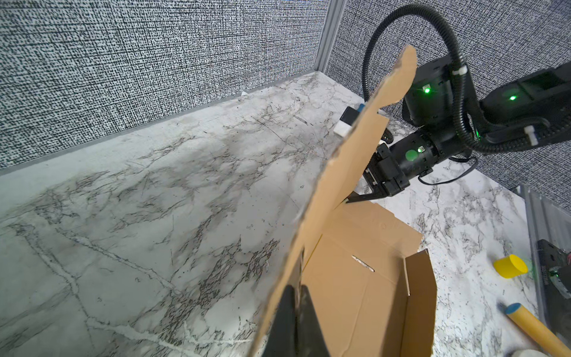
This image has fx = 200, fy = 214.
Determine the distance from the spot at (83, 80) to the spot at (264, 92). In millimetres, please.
351

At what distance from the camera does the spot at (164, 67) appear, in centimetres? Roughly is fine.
38

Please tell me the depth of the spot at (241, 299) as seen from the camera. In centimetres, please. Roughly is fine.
24

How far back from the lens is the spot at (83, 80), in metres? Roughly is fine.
0.31

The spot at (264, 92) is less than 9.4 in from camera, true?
Nope.

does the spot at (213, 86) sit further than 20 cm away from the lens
Yep.

